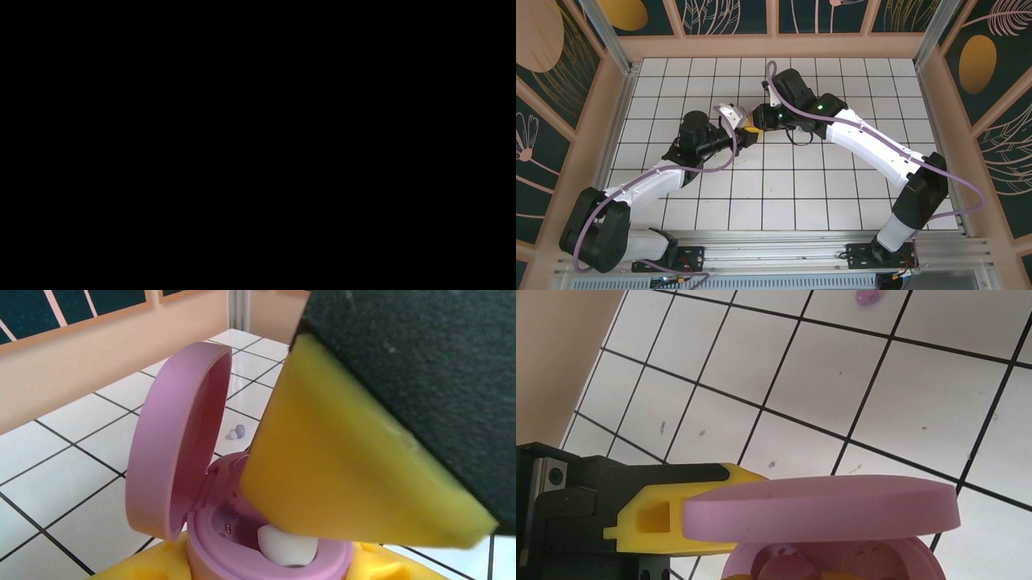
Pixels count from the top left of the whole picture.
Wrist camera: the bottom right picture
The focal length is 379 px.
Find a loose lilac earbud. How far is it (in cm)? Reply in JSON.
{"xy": [870, 294], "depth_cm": 34.8}
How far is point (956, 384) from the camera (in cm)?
30.5
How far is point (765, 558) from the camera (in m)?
0.10
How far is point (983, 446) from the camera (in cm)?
28.8
